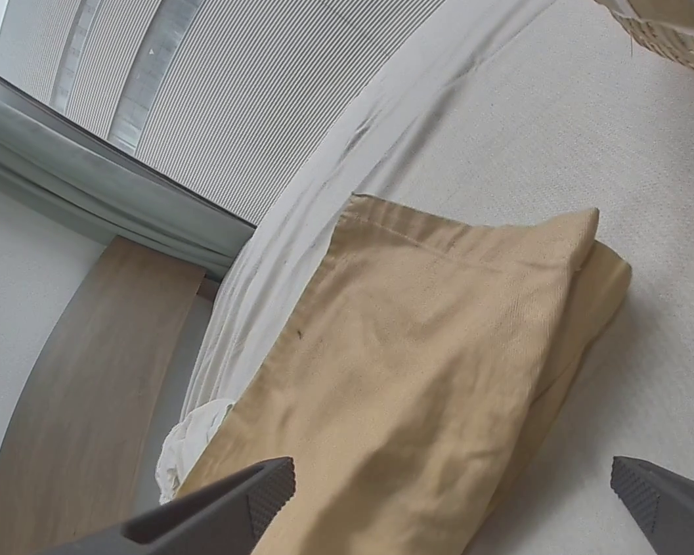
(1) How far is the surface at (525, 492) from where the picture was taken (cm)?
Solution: 9.4 cm
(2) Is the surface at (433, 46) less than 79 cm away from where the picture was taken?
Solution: yep
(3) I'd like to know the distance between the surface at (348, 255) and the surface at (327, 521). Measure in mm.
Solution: 200 mm
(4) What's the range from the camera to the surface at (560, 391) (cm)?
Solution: 9.1 cm
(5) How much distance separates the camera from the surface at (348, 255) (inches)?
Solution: 11.1 in
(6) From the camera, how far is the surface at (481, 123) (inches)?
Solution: 9.0 in
